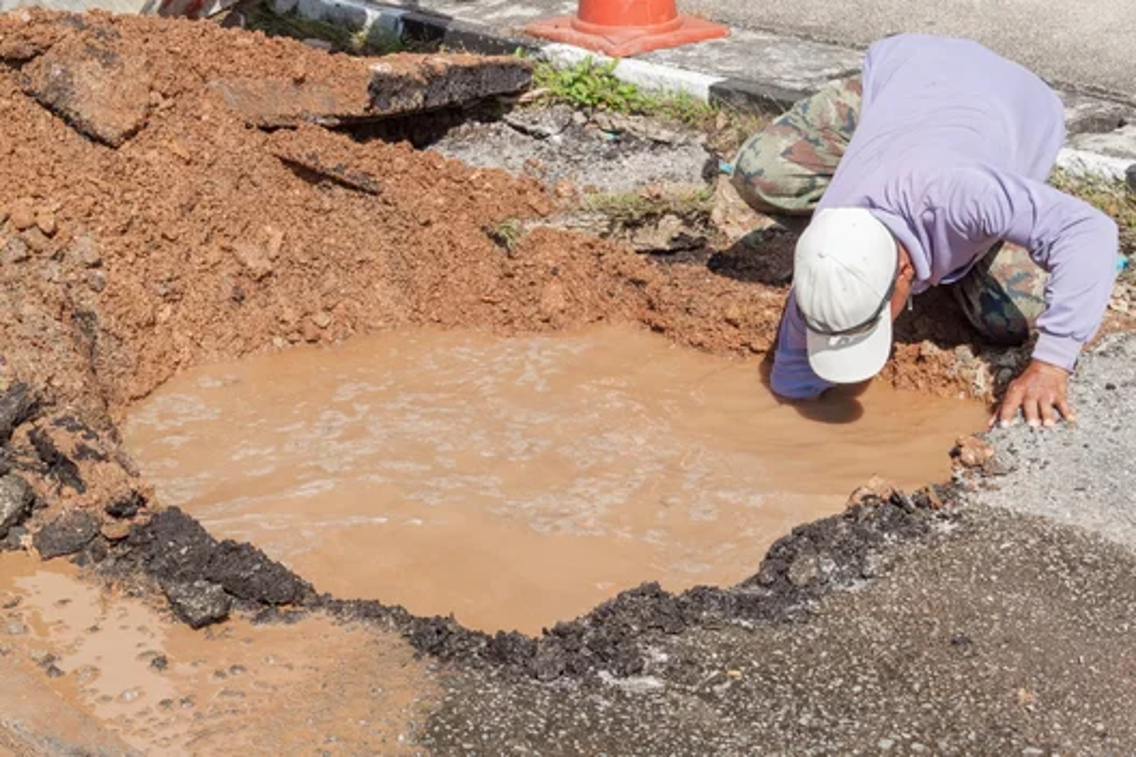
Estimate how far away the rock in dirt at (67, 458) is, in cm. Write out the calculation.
Edges: (33, 426), (90, 486)
Actual size ≈ 19.5 cm
Size in pixels = √((90 − 33)² + (486 − 426)²) = 83 px
Focal length ≈ 1650 px
Distance from the camera = focal length × actual size / size in pixels = 1650 × 19.5 / 83 = 387.7 cm
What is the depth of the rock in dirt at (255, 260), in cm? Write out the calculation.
Edges: (239, 241), (263, 278)
Actual size ≈ 13.5 cm
Size in pixels = √((263 − 239)² + (278 − 241)²) = 44 px
Distance from the camera = focal length × actual size / size in pixels = 1650 × 13.5 / 44 = 506.2 cm
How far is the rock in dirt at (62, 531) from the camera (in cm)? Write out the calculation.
Edges: (38, 553), (96, 517)
Actual size ≈ 15.3 cm
Size in pixels = √((96 − 38)² + (553 − 517)²) = 68 px
Distance from the camera = focal length × actual size / size in pixels = 1650 × 15.3 / 68 = 371.2 cm
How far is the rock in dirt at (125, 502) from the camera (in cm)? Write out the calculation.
Edges: (106, 513), (144, 497)
Actual size ≈ 9.5 cm
Size in pixels = √((144 − 106)² + (513 − 497)²) = 41 px
Distance from the camera = focal length × actual size / size in pixels = 1650 × 9.5 / 41 = 382.3 cm
